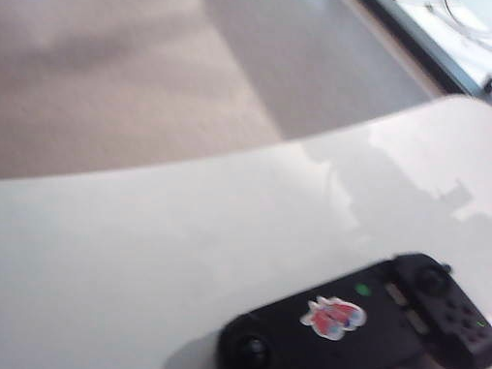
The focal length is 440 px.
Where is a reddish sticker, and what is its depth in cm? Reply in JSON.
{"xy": [331, 318], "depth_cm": 35.3}
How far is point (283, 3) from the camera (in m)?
1.97
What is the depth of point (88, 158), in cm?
138.0
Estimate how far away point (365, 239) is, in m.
0.43
